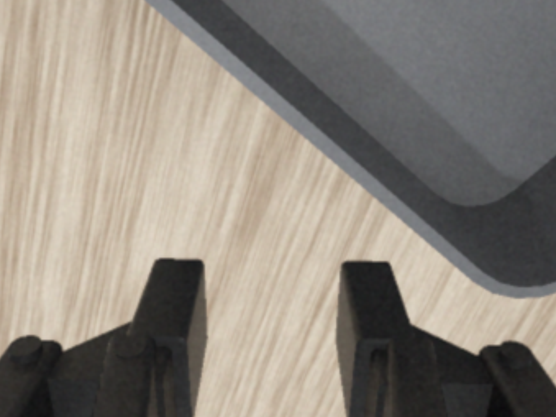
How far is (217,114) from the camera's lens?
29.0 cm

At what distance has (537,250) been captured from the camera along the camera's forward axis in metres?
0.27

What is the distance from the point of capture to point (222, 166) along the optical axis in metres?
0.30

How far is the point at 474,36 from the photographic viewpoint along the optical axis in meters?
0.27

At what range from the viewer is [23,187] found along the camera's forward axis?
1.010 feet

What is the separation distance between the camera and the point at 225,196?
0.31 metres

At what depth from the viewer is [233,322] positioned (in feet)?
1.16
